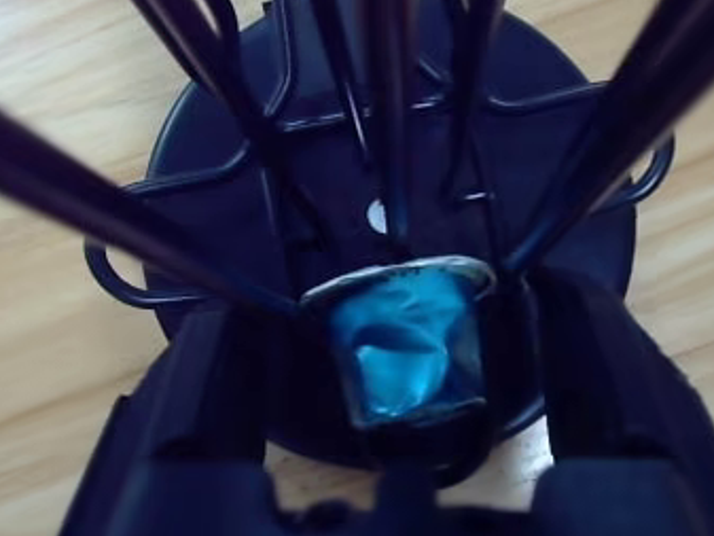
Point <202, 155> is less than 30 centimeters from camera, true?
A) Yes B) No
A)
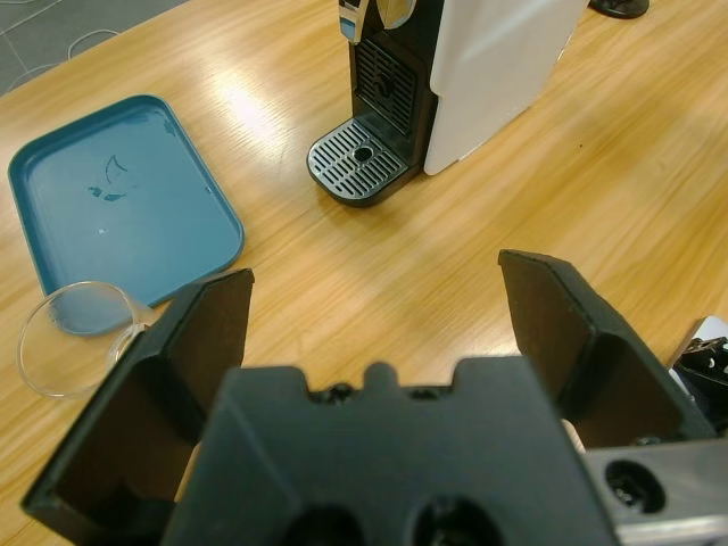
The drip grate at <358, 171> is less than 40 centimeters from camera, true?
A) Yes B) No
A)
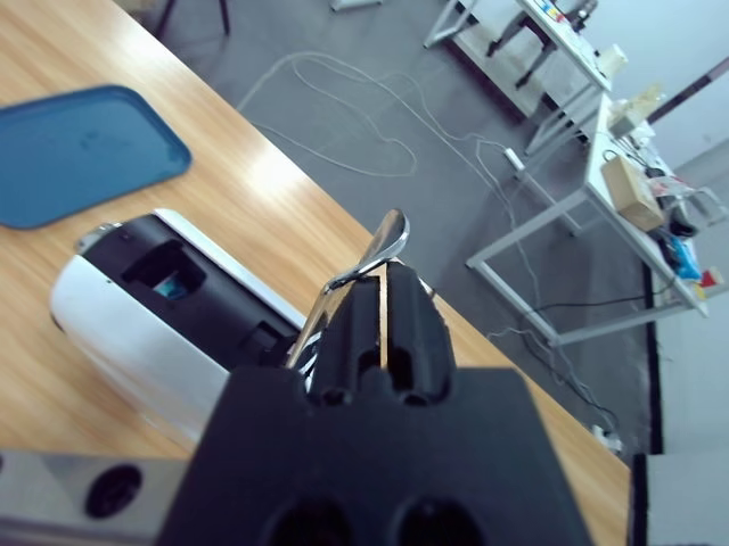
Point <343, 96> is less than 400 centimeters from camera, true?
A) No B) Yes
B)
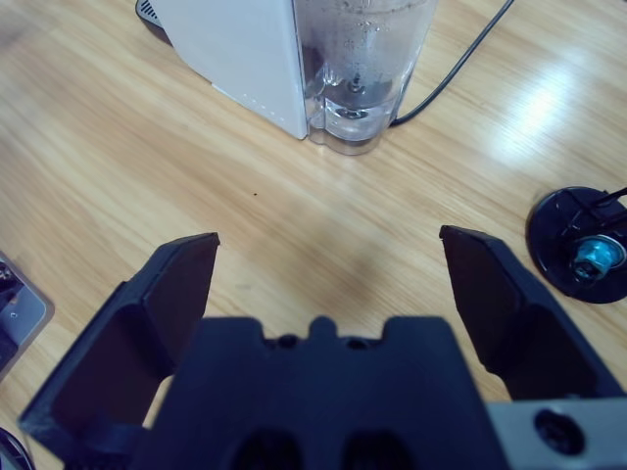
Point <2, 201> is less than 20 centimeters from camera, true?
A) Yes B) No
B)
